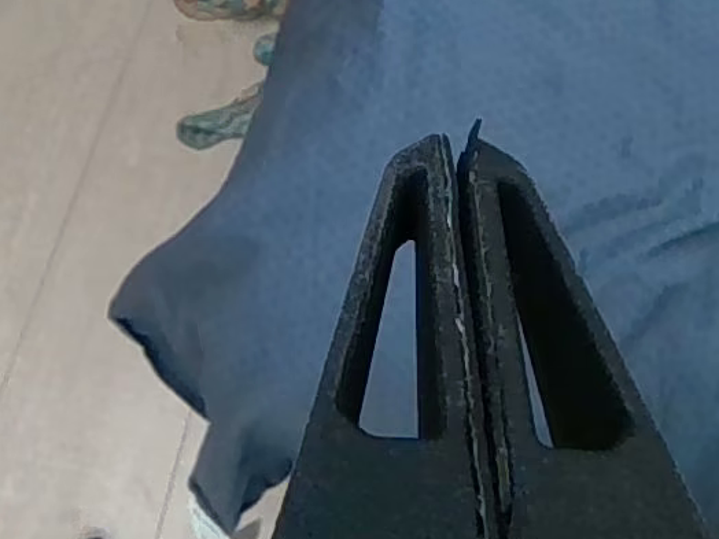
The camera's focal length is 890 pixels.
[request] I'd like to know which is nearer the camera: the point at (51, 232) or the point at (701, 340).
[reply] The point at (701, 340), by the look of it.
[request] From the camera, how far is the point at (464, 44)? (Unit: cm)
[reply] The point at (464, 44) sits about 44.4 cm away.
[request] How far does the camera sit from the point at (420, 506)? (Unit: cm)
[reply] Around 7.8 cm.
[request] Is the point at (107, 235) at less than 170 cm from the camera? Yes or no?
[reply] yes
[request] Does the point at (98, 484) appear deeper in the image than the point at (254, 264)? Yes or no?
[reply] yes
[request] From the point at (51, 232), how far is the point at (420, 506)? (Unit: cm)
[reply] Roughly 103.1 cm in a straight line.
